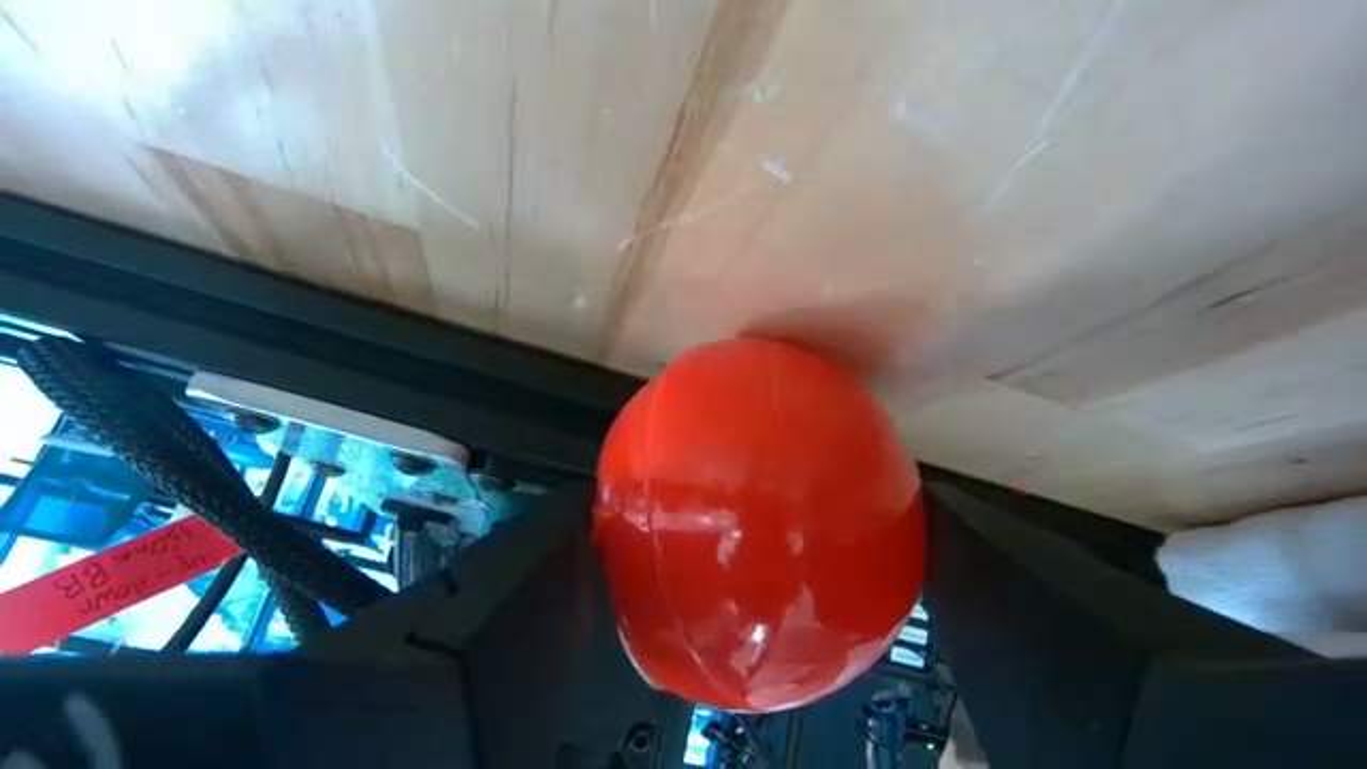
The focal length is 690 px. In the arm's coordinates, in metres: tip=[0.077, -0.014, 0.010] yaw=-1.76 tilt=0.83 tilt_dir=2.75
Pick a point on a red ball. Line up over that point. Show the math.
Red ball: pixel (759, 524)
Spot straight below the gripper: (781, 357)
Gap right in the image: about 0.001 m
Gap up in the image: about 0.023 m, ignoring height (the point only appears below the landing spot because of the viewpoint)
Image right, in the arm's axes = (cos(yaw), sin(yaw)) = (cos(-1.76), sin(-1.76)) = (-0.188, -0.982)
Image up, in the arm's axes = (-sin(yaw), cos(yaw)) = (0.982, -0.188)
Move = gap right * image right + gap up * image up = 0.001 * (-0.188, -0.982) + 0.023 * (0.982, -0.188) = (0.022, -0.005) m
New position = tip + move = (0.077, -0.014) + (0.022, -0.005) = (0.099, -0.019) m
Length of the move = sqrt(0.022^2 + (-0.005)^2) = 0.023 m
Lined up already (within 0.02 m)? 0.023 >= 0.02, so no
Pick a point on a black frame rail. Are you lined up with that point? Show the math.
Black frame rail: pixel (306, 315)
Spot straight below the gripper: (781, 357)
Gap right in the image: about -0.089 m
Gap up in the image: about -0.004 m
Image right, in the arm's axes = (cos(yaw), sin(yaw)) = (cos(-1.76), sin(-1.76)) = (-0.188, -0.982)
Image up, in the arm's axes = (-sin(yaw), cos(yaw)) = (0.982, -0.188)
Move = gap right * image right + gap up * image up = -0.089 * (-0.188, -0.982) + (-0.004) * (0.982, -0.188) = (0.013, 0.088) m
New position = tip + move = (0.077, -0.014) + (0.013, 0.088) = (0.090, 0.074) m
Length of the move = sqrt(0.013^2 + 0.088^2) = 0.089 m
Lined up (within 0.02 m)? 0.089 >= 0.02, so no
